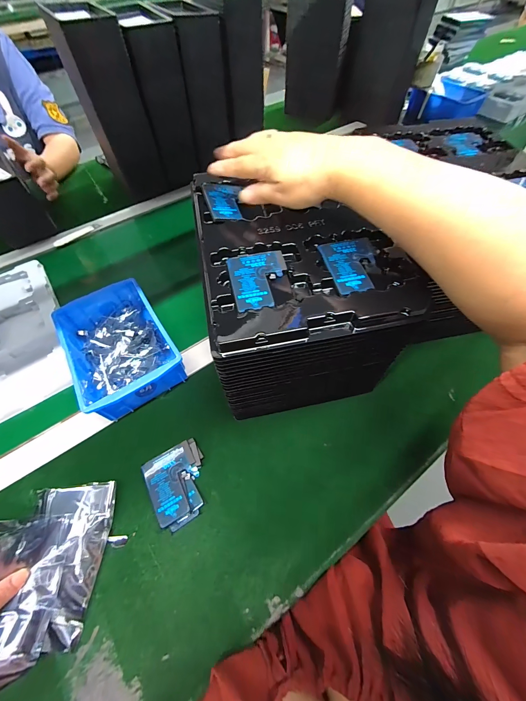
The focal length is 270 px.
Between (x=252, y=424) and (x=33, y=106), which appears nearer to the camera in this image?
(x=252, y=424)

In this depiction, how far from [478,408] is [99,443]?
16.61 inches

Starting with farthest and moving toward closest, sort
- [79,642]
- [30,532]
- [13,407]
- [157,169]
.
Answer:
[157,169] > [13,407] > [30,532] > [79,642]

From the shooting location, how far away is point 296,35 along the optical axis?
795mm

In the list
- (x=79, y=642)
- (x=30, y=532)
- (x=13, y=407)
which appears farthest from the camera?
(x=13, y=407)

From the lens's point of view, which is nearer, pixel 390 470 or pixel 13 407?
pixel 390 470

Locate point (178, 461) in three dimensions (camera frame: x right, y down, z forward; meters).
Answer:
(-0.104, 0.137, 0.333)

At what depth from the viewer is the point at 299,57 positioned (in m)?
0.83

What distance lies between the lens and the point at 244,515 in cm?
31.9

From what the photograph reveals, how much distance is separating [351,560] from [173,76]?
0.88 m

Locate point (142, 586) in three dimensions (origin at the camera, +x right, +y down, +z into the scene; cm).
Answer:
(-12.9, 25.2, 28.9)

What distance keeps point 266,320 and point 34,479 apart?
0.36m

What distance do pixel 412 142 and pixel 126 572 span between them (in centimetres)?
68.8

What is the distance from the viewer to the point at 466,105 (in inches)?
33.36

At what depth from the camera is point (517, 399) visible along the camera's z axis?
170 millimetres

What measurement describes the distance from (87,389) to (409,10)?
1129mm

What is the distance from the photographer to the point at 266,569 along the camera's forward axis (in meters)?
0.29

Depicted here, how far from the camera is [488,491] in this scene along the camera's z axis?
0.18 metres

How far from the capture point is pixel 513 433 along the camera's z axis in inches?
6.94

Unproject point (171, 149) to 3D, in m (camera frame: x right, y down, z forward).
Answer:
(-0.218, -0.480, 0.644)

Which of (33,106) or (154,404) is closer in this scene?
(154,404)

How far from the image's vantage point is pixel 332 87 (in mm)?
872

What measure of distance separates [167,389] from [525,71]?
1762mm
